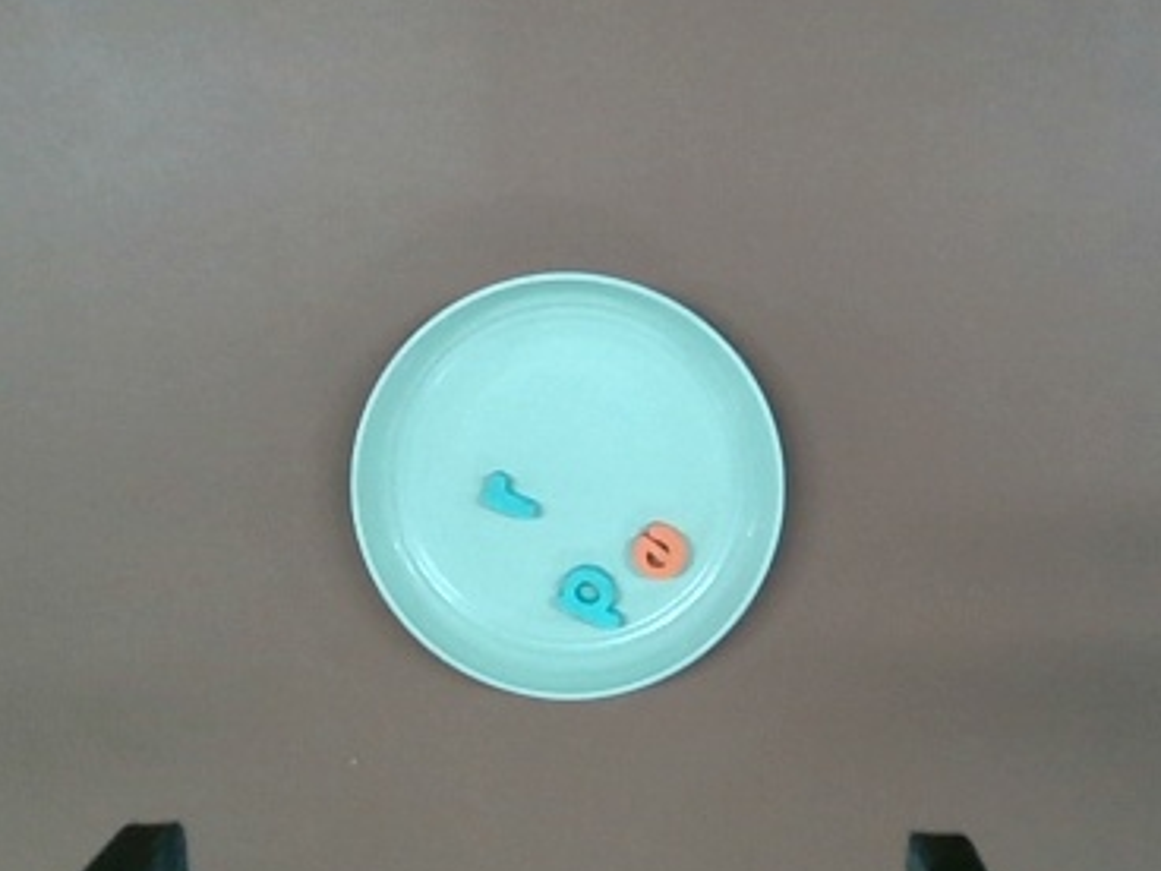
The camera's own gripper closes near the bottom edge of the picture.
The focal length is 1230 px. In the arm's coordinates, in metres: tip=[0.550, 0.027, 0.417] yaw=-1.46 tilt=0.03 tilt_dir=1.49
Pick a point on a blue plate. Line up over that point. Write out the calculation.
Blue plate: at (563, 465)
Going straight down, the gripper lands at: (636, 445)
Offset right in the image ≈ -0.034 m
Offset up in the image ≈ -0.009 m
Image right, in the arm's axes = (cos(yaw), sin(yaw)) = (cos(-1.46), sin(-1.46)) = (0.111, -0.994)
Image up, in the arm's axes = (-sin(yaw), cos(yaw)) = (0.994, 0.111)
Move = offset right * image right + offset up * image up = -0.034 * (0.111, -0.994) + (-0.009) * (0.994, 0.111) = (-0.013, 0.033) m
Goal = tip + move = (0.550, 0.027) + (-0.013, 0.033) = (0.537, 0.060) m
Distance to move = sqrt((-0.013)^2 + 0.033^2) = 0.035 m
Lined up before moving (within 0.02 m)? 0.035 >= 0.02, so no
